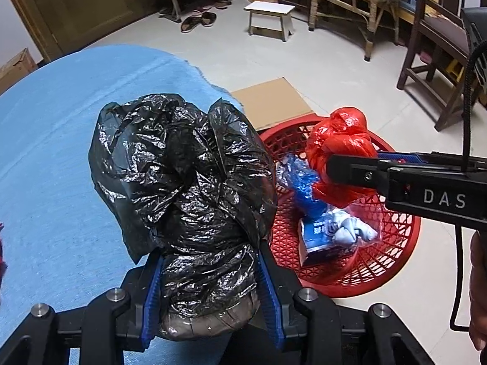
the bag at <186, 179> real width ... 2.9 inches.
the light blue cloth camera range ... 14.4 inches.
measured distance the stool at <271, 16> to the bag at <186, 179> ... 71.0 inches.
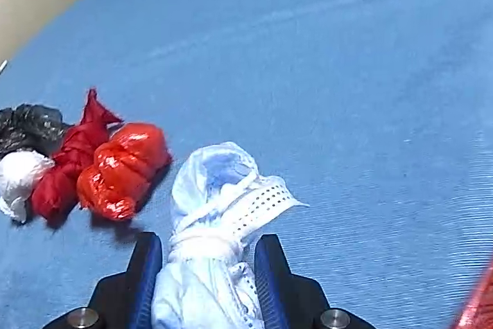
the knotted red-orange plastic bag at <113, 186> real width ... 1.7 inches.
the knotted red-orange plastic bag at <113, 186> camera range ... 10.0 inches.
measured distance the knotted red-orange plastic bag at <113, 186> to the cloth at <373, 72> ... 7.7 inches.
